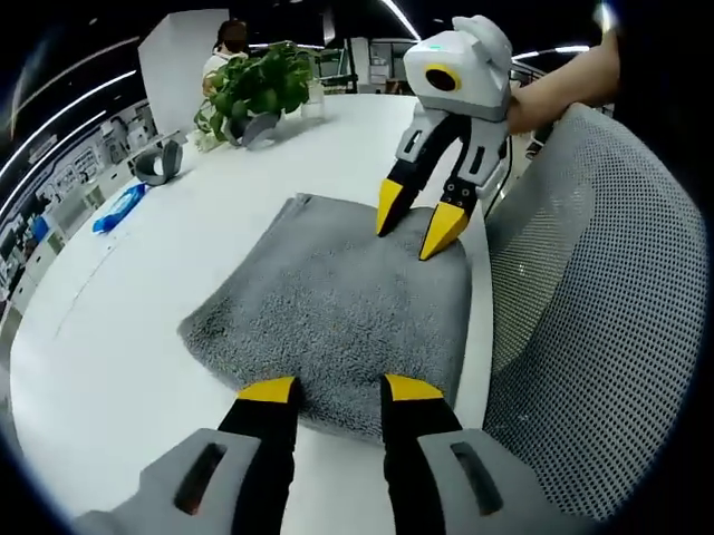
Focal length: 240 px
does the spot at x=228, y=290 sit closer to the lens than the spot at x=392, y=124 does
(yes/no)
=> yes
Distance of the spot at x=191, y=346 from the lens? Reply in plain English.
=> The depth is 0.115 m.
For the log: distance between the spot at x=174, y=383 and the spot at x=441, y=300? Reply in plain English.
=> 0.209 m
Which one is more in the foreground, the spot at x=437, y=239 or the spot at x=449, y=343? Reply in plain English.
=> The spot at x=449, y=343 is closer.
At what distance from the camera does the spot at x=441, y=300 appear? Reply in plain English.
=> I'd say 0.147 m.
distance the spot at x=191, y=346 and the spot at x=437, y=239
Reply in plain English.
=> About 0.182 m.
Is it more than 0.08 m from the camera to the spot at x=174, y=383? (yes/no)
=> yes
If you measured straight from the spot at x=228, y=290 to the spot at x=449, y=343 with a ruler, what would you get? Reply in plain English.
=> Straight line: 0.146 m.
